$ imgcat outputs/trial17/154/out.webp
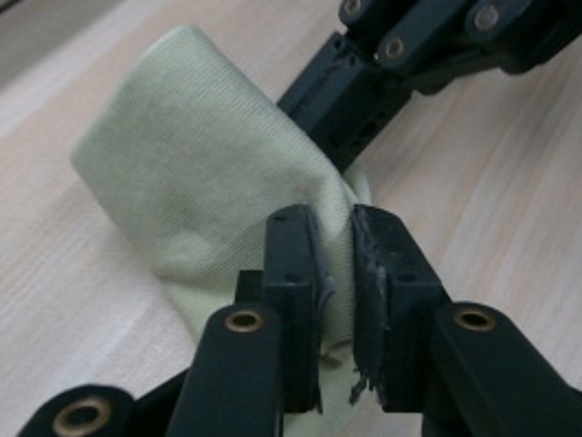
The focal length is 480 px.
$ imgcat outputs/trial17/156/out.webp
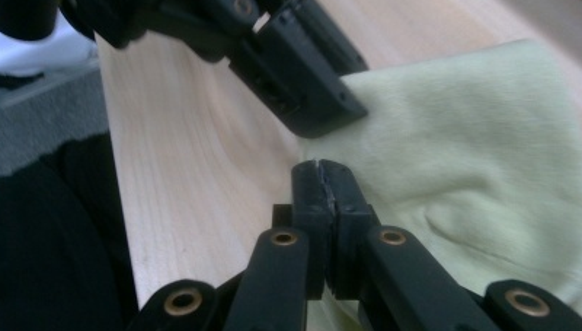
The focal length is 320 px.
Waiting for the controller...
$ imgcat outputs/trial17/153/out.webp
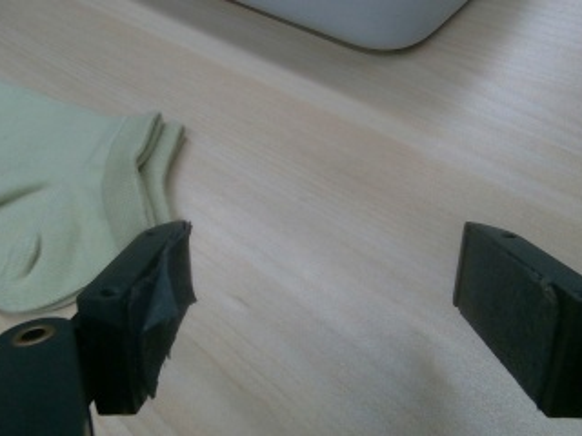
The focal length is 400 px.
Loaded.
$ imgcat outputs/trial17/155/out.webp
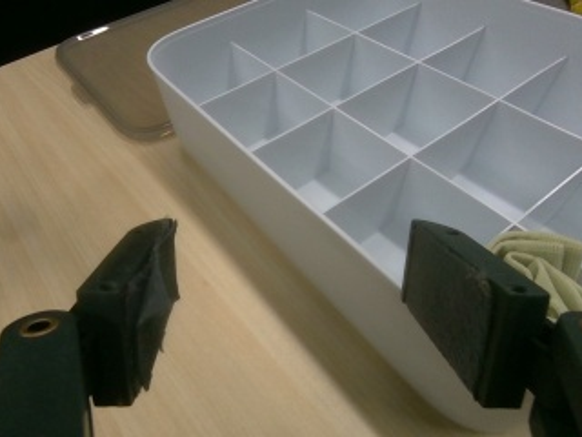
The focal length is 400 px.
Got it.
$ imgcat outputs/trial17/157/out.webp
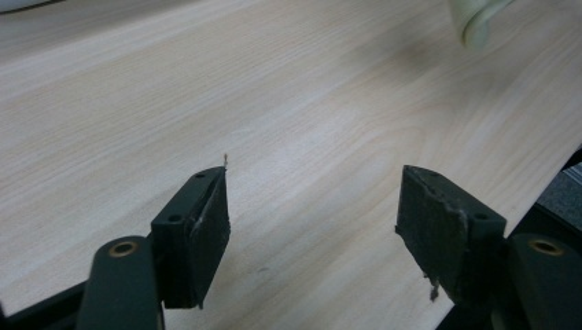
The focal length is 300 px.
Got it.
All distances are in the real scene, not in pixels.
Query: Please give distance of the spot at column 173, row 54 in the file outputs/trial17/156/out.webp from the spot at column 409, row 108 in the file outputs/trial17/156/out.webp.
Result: 13.4 centimeters
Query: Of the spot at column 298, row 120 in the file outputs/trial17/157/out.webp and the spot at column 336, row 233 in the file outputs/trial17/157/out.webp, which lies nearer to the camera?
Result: The spot at column 336, row 233 in the file outputs/trial17/157/out.webp
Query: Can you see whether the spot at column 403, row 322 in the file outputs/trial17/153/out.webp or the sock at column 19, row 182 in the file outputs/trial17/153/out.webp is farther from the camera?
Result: The sock at column 19, row 182 in the file outputs/trial17/153/out.webp
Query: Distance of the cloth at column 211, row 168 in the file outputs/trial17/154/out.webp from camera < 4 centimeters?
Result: No
